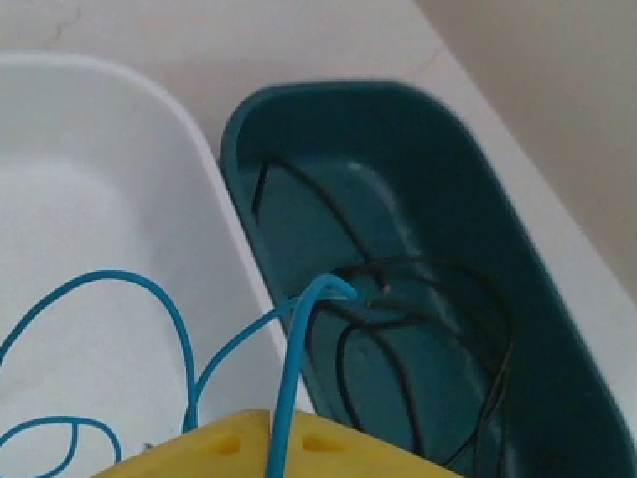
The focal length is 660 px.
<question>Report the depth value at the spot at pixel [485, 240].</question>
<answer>37 centimeters</answer>
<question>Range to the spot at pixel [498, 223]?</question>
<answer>36 centimeters</answer>
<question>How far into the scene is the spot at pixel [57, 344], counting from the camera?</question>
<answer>26 centimeters</answer>
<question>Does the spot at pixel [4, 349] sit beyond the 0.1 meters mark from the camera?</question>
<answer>yes</answer>
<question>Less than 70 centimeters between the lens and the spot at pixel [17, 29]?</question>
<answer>yes</answer>
